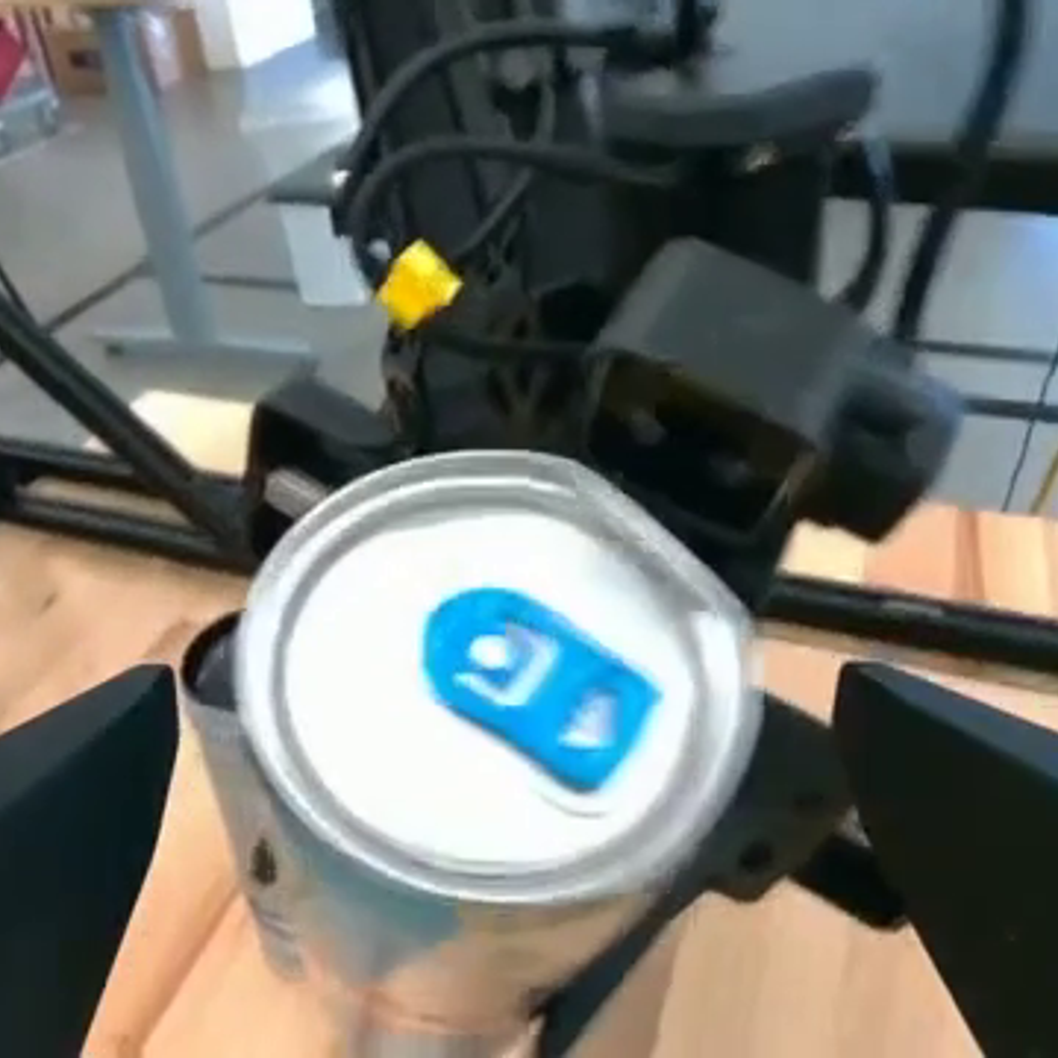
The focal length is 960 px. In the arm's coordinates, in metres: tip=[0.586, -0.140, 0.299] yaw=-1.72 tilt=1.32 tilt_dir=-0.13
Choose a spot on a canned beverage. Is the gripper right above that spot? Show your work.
Canned beverage: at (498, 659)
Going straight down, the gripper lands at: (519, 695)
Gap right in the picture: about -0.003 m
Gap up in the picture: about -0.008 m (measured in the arm's xy plane; from this camera angle, the point appears above the landing spot)
Picture right, in the arm's axes = (cos(yaw), sin(yaw)) = (cos(-1.72), sin(-1.72)) = (-0.149, -0.989)
Picture up, in the arm's axes = (-sin(yaw), cos(yaw)) = (0.989, -0.149)
Move = gap right * picture right + gap up * picture up = -0.003 * (-0.149, -0.989) + (-0.008) * (0.989, -0.149) = (-0.007, 0.004) m
Target = tip + move = (0.586, -0.140) + (-0.007, 0.004) = (0.579, -0.136) m
Length of the move = sqrt((-0.007)^2 + 0.004^2) = 0.008 m
Lined up (within 0.02 m)? 0.008 < 0.02, so yes
